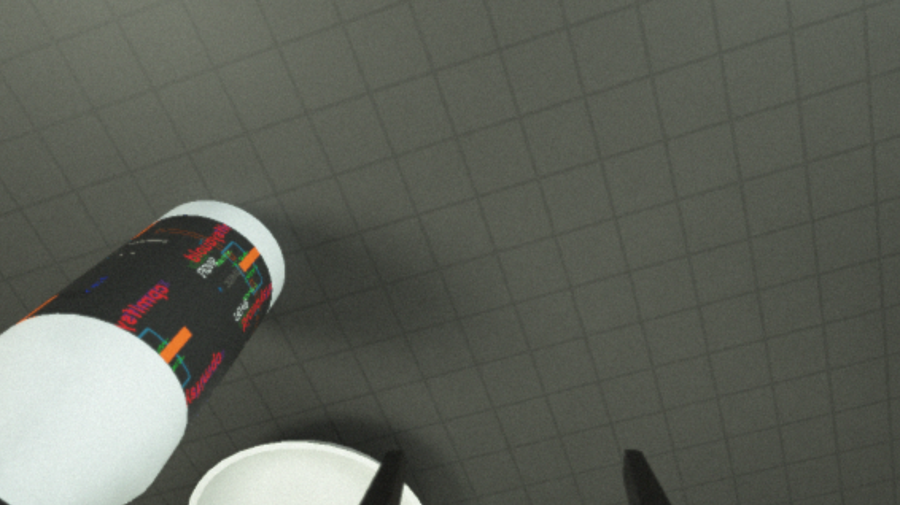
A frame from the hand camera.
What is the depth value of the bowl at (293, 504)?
around 28.8 cm
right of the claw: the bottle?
no
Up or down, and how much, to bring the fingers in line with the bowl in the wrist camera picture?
14.1 cm down
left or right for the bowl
left
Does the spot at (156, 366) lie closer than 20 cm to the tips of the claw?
yes
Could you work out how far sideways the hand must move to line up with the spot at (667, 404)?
6.7 cm to the right
